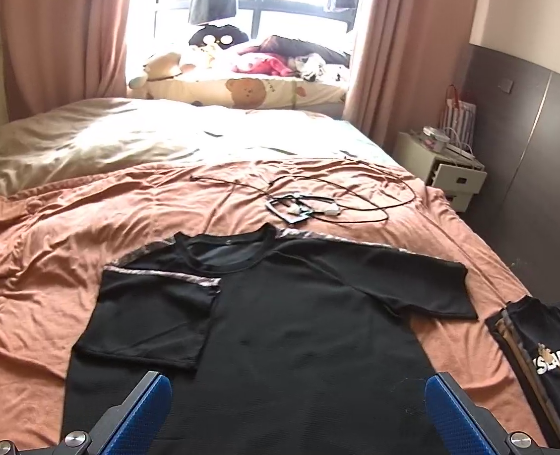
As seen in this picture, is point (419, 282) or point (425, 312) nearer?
point (425, 312)

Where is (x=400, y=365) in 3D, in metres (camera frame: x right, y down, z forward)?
(0.189, 0.210, 0.415)

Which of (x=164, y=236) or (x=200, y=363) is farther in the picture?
(x=164, y=236)

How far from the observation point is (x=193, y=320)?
46.6cm

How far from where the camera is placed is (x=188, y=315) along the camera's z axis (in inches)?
18.67

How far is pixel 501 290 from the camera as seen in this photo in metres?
0.588

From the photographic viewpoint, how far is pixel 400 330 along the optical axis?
476 millimetres

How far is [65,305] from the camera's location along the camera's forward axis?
1.549 feet

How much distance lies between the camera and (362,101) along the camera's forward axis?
4.968 feet

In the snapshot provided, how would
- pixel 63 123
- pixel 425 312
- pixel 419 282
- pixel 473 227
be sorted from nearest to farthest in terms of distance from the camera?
pixel 425 312, pixel 419 282, pixel 63 123, pixel 473 227

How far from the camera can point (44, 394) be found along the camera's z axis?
0.315m

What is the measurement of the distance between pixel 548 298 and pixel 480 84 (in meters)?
1.288

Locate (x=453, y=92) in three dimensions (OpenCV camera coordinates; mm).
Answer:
(985, -854, 1477)

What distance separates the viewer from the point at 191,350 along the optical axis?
0.415 m

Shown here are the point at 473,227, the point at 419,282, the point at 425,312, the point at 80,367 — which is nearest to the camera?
the point at 80,367

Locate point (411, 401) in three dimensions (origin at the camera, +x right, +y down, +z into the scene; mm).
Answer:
(191, 244, 358)

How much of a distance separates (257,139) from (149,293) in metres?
0.787

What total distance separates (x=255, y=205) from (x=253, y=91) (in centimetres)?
101.7

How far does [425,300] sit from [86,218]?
783 mm

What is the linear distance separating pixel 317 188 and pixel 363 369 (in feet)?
1.752

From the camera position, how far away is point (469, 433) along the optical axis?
0.209 ft

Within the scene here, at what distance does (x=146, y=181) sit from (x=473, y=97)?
1820 mm

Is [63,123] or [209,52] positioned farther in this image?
[209,52]
